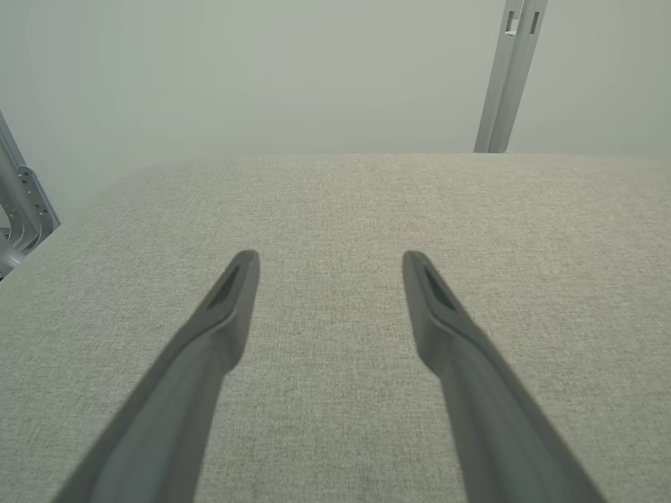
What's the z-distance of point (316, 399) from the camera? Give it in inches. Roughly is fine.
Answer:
7 in.
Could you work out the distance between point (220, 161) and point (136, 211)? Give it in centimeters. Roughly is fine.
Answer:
13 cm.
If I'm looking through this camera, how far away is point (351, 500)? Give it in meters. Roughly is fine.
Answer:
0.16 m.
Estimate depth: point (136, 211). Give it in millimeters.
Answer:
347 mm.
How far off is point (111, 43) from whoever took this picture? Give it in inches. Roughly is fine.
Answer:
24 in.
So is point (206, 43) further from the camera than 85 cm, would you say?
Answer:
No.
